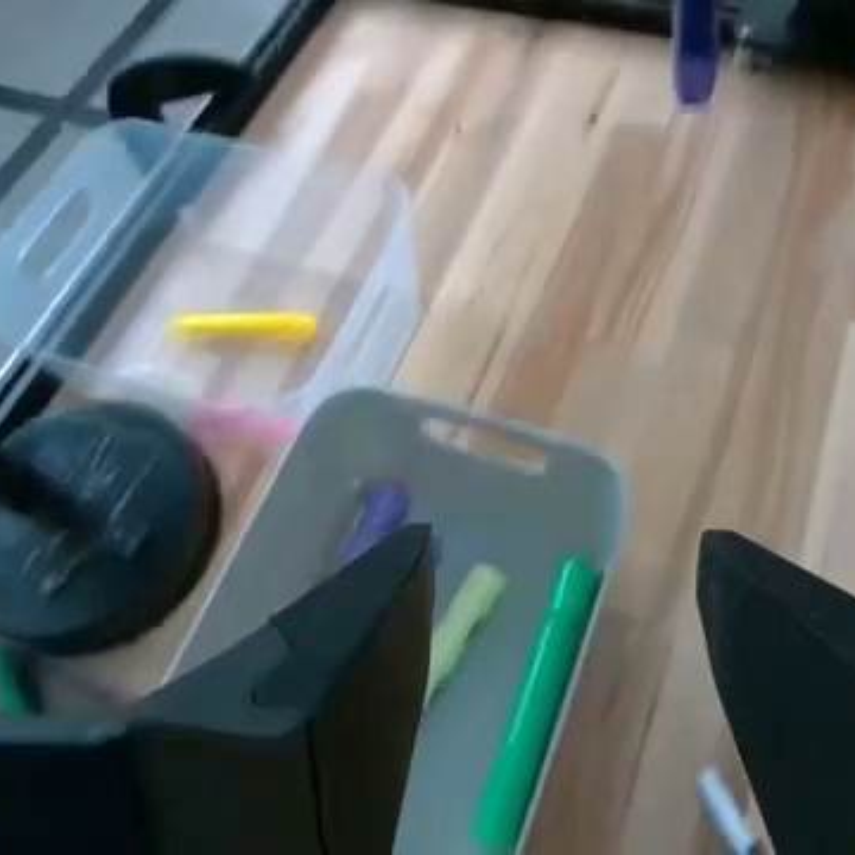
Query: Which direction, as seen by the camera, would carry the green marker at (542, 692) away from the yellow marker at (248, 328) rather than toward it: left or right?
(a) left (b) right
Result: b
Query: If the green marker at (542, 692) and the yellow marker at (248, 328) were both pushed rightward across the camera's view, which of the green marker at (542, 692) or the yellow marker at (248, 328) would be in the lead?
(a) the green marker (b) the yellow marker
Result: a
